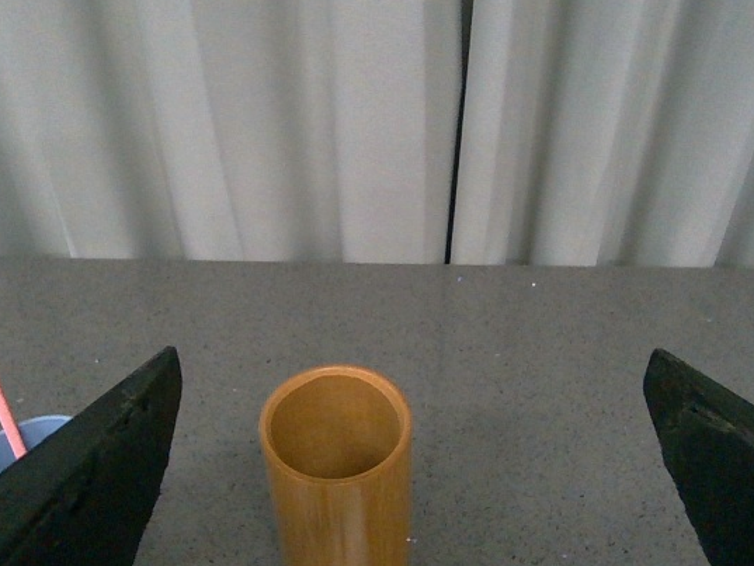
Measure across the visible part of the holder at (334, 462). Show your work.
True size ≈ 7.3 cm
Edges: (267, 466), (410, 466)
Size in pixels = 410 - 267 = 143 px
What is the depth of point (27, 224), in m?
0.725
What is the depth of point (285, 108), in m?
0.597
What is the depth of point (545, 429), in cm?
44.8
